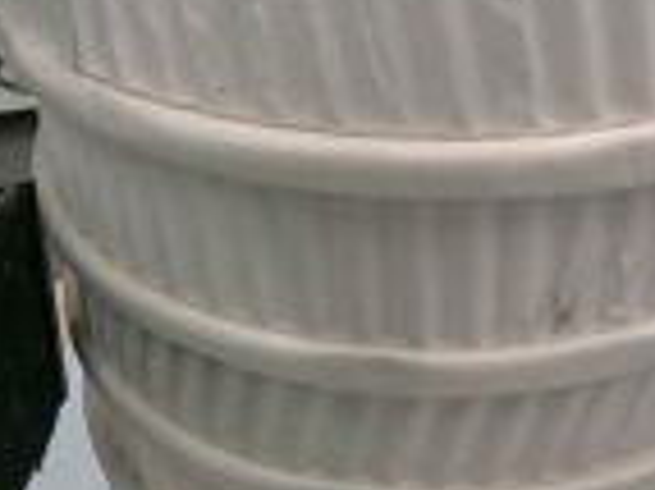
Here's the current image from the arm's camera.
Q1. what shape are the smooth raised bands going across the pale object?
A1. they're rounded and curve around it like rings.

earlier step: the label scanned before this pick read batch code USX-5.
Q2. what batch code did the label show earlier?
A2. USX-5

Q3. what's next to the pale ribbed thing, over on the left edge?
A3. a dark, nearly black shape is next to it on the left.

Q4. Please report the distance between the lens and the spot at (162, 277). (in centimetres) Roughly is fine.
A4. 8

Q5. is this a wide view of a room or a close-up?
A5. a blurry close-up

